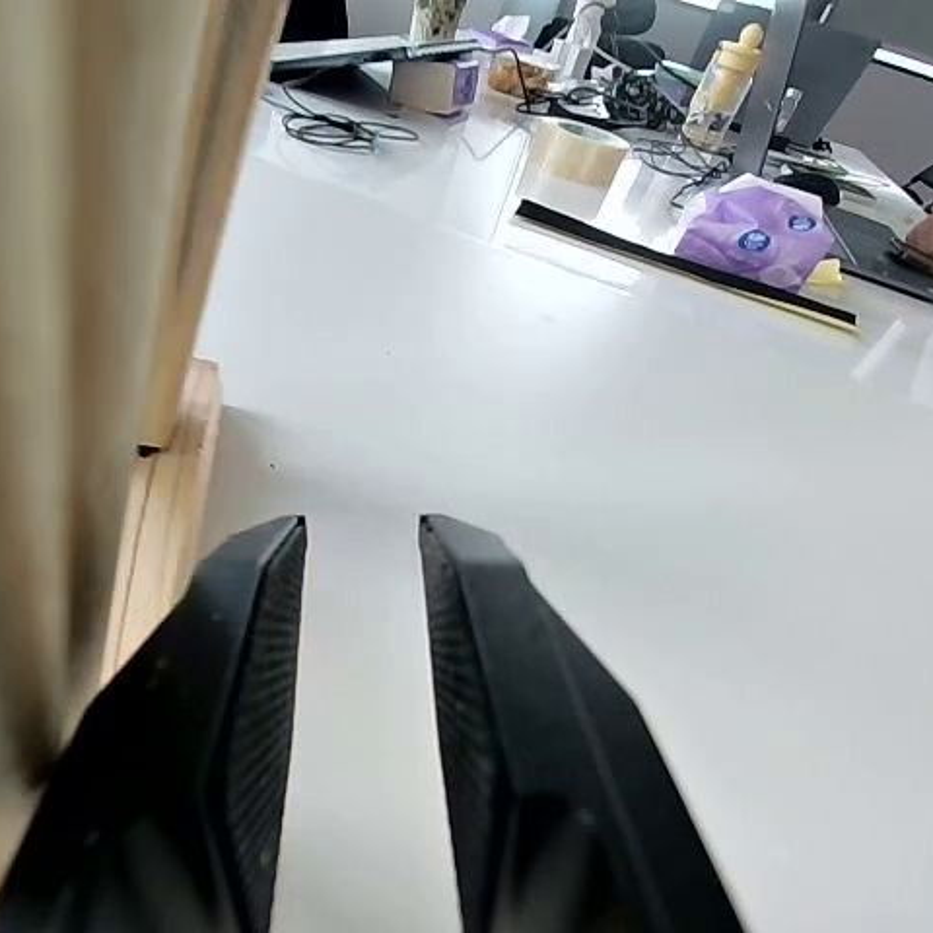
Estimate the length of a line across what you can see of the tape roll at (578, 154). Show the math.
Actual size ≈ 10.2 cm
Edge pixels: (536, 142), (620, 163)
Size in the image = √((620 − 536)² + (163 − 142)²) = 87 px
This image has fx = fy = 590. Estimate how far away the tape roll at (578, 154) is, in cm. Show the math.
Distance = focal length × actual size ÷ size in the image = 590 × 10.2 ÷ 87 = 69.2 cm
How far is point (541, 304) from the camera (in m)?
0.406
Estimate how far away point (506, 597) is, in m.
0.072
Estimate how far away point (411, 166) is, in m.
0.579
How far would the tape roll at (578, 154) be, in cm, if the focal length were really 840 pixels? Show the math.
Distance = focal length × actual size ÷ size in the image = 840 × 10.2 ÷ 87 = 98.5 cm
